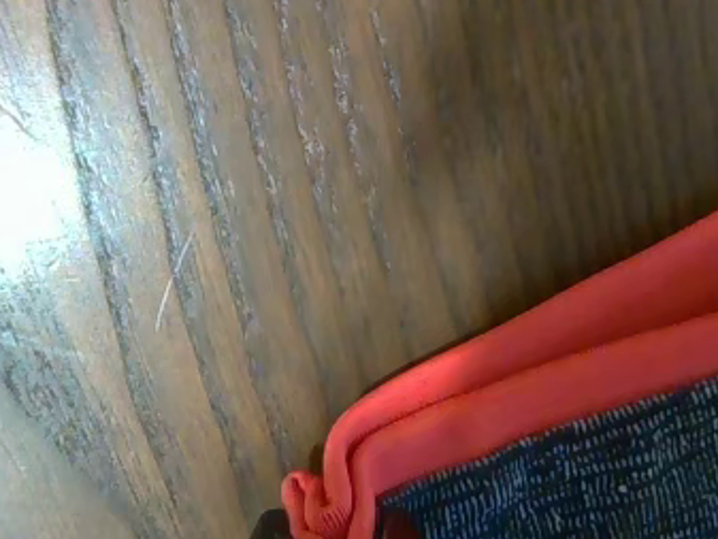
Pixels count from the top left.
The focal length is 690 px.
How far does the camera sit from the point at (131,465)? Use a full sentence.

The point at (131,465) is at a depth of 9.9 cm.

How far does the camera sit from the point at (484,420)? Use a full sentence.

The point at (484,420) is at a depth of 9.8 cm.

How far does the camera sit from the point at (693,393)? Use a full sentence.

The point at (693,393) is at a depth of 10.2 cm.

